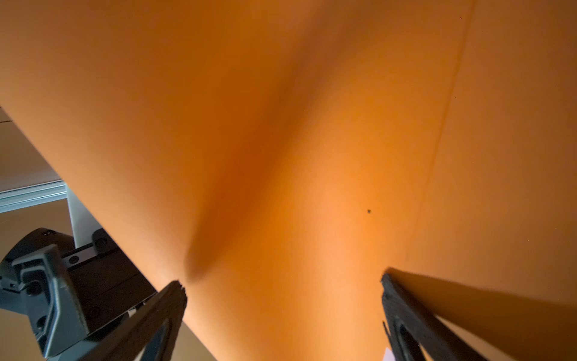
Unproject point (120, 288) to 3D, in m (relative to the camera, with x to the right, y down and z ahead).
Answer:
(-0.134, 0.087, 0.168)

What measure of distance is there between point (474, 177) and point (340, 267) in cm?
6.3

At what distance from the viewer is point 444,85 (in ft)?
0.203

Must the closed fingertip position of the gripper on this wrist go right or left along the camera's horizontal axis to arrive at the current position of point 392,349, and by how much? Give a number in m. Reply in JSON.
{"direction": "right", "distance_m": 0.048}

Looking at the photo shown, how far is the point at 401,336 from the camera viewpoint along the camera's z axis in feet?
0.269

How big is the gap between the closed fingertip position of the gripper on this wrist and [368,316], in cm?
4.5

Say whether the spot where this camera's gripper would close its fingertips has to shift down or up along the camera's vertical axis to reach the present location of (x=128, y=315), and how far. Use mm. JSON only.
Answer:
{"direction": "down", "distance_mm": 67}

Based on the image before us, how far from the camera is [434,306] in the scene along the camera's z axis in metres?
0.079

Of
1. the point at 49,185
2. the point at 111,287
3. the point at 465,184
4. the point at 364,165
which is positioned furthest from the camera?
the point at 49,185

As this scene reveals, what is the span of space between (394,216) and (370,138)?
0.107 feet

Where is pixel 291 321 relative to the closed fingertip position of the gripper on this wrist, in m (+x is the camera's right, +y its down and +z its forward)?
(0.005, 0.022, 0.014)

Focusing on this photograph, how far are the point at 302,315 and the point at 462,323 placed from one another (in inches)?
2.64

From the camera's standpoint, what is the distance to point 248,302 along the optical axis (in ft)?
0.362

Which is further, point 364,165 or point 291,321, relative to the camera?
point 291,321

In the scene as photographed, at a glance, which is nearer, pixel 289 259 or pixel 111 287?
pixel 289 259

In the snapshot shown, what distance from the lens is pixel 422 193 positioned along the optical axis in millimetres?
75

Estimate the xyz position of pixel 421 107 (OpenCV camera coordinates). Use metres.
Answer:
(0.048, -0.022, 0.069)

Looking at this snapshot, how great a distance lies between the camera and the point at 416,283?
0.084 metres

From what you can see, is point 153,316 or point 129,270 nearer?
point 153,316

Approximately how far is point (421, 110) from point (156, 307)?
4.63 inches

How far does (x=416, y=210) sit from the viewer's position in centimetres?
7.8

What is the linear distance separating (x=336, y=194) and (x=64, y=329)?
184 millimetres

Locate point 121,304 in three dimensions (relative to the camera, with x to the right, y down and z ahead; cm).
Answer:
(-13.0, 9.7, 16.4)

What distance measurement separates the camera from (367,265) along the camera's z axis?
0.095 m

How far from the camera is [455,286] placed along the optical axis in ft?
0.234

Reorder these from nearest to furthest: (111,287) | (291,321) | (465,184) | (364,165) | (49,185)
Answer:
1. (465,184)
2. (364,165)
3. (291,321)
4. (111,287)
5. (49,185)

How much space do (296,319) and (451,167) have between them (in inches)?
3.86
